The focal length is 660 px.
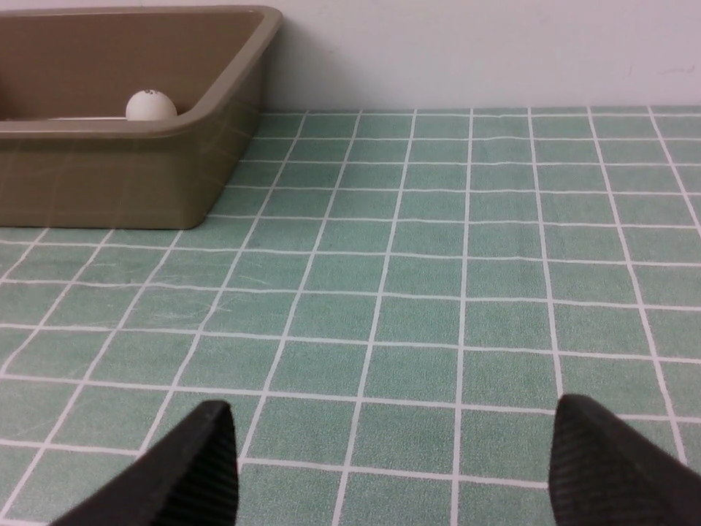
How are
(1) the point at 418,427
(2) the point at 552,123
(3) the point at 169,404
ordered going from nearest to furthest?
(1) the point at 418,427, (3) the point at 169,404, (2) the point at 552,123

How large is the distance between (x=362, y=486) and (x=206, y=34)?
0.406 metres

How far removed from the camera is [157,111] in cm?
54.8

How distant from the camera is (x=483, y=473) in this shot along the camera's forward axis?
28.4 centimetres

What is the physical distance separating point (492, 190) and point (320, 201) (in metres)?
0.122

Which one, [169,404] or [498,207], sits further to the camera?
[498,207]

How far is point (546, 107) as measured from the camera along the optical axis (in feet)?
1.860

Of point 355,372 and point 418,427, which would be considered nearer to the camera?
point 418,427

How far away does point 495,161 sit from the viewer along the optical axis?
19.65 inches

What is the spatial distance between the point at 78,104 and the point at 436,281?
39.1 cm

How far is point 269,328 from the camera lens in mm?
370

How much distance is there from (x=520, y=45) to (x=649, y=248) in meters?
0.221

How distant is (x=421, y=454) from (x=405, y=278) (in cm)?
12.7

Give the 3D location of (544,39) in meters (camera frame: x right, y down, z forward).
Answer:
(0.155, -0.179, 0.531)

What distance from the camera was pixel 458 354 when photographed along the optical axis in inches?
13.45

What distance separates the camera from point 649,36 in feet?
1.700

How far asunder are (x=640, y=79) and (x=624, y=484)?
1.731 feet

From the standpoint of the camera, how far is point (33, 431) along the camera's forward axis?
0.326 m

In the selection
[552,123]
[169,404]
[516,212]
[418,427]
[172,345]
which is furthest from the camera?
[552,123]

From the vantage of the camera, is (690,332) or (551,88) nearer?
(690,332)

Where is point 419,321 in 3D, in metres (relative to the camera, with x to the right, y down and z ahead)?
(0.038, 0.032, 0.364)

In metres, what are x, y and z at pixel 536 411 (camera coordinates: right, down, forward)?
(0.087, 0.070, 0.308)

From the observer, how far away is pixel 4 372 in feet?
1.183
